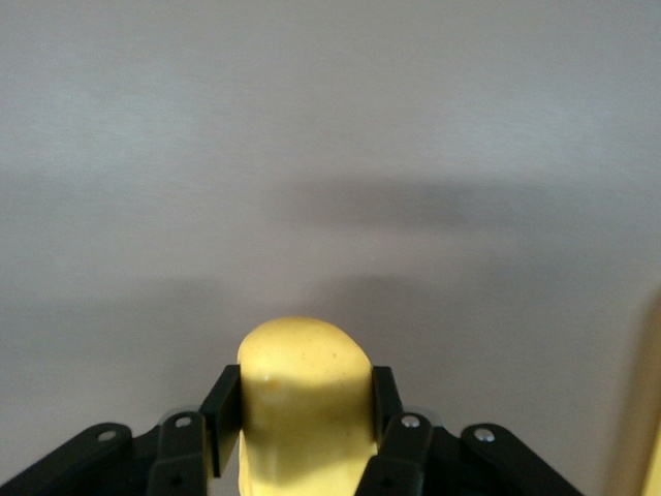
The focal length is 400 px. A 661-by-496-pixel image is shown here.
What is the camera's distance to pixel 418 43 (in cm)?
22.6

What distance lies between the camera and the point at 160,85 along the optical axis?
21.9 centimetres

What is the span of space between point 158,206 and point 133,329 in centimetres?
7.8

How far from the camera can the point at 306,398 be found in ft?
0.433

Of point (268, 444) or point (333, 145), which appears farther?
point (333, 145)

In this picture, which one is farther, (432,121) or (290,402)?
(432,121)

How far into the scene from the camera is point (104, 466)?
0.099 meters

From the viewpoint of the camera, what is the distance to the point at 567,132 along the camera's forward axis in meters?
0.243

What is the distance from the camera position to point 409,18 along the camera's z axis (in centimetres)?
22.3

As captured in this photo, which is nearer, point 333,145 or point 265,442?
point 265,442

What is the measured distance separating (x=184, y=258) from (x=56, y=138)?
0.095 metres

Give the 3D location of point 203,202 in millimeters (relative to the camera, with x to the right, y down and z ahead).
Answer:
(-76, -29, 233)

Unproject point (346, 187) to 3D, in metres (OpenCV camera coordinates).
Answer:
(0.008, -0.039, 0.238)

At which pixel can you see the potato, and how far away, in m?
[305,407], 0.132 m

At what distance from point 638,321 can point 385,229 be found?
19.0 cm

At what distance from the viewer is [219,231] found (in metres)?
0.237

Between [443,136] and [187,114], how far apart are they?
5.83 inches

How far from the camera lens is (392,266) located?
250 millimetres
